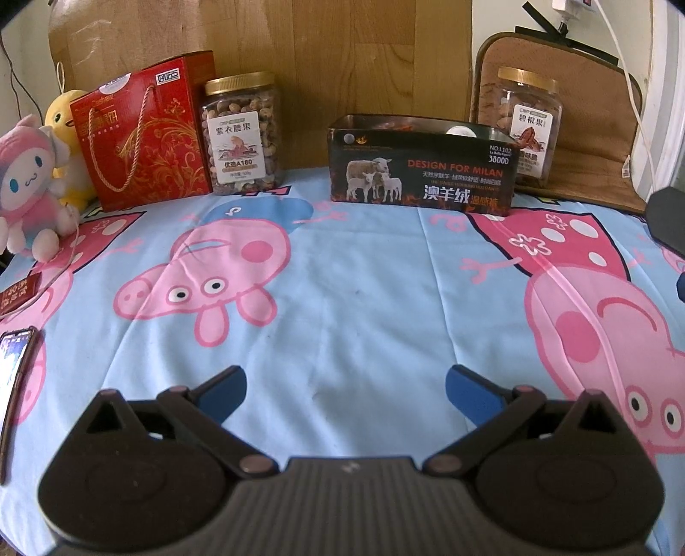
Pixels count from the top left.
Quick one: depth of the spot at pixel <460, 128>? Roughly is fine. It's roughly 37 centimetres from the lens.
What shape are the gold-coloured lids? Round
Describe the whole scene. A table is covered with a light blue cloth printed with pink cartoon pigs, and a dark two-fingered gripper reaches in from the bottom. Along the back are plush toys, a red box with a rope handle, two clear jars with gold lids and a black box, with a wooden panel behind them. A phone and a small red item lie near the left edge.
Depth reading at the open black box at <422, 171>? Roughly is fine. I'd say 30 centimetres.
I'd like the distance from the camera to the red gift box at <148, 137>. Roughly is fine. Maybe 31 centimetres.
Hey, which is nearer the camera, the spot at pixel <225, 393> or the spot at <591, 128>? The spot at pixel <225, 393>, I think.
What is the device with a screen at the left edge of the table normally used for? Making calls and using apps
